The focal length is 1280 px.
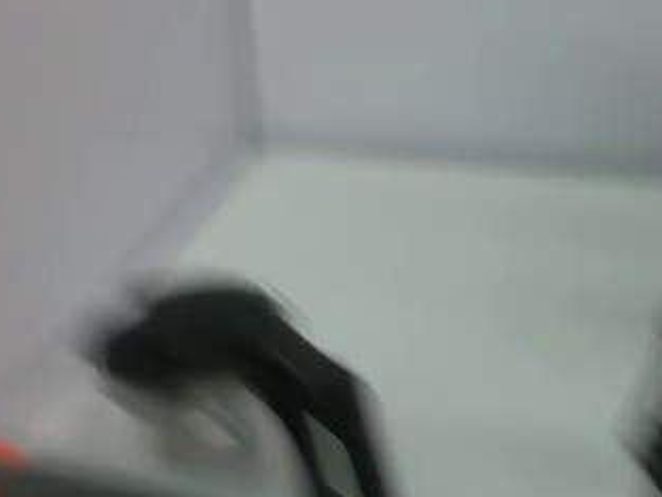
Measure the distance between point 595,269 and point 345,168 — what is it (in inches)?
8.74

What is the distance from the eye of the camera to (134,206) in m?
0.787

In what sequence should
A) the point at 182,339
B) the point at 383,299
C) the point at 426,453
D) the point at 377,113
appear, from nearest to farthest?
1. the point at 182,339
2. the point at 426,453
3. the point at 383,299
4. the point at 377,113

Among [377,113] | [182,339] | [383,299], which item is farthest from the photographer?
[377,113]

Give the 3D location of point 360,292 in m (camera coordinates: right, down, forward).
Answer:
(0.018, 0.027, 0.783)

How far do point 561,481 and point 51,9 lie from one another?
35.3 centimetres

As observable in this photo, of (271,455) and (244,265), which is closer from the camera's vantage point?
(271,455)

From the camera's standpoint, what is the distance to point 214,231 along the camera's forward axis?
862mm

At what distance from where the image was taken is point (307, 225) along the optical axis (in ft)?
2.829

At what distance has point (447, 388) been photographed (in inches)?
27.30

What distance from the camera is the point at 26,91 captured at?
671 mm

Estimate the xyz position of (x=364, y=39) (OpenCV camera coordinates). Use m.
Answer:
(0.024, -0.146, 0.908)

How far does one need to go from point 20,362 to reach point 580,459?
292mm

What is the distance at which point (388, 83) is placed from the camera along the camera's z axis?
92.1cm

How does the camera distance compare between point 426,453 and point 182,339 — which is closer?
point 182,339

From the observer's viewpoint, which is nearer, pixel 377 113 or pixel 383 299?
pixel 383 299

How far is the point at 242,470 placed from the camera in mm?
588

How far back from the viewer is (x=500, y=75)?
2.935 feet

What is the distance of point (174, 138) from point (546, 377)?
0.949 feet

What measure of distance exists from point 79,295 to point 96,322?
0.086 ft

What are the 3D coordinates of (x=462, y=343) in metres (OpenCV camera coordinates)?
(0.074, 0.054, 0.728)

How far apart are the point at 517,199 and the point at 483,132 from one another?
70 millimetres

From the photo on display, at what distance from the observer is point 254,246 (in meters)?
0.842
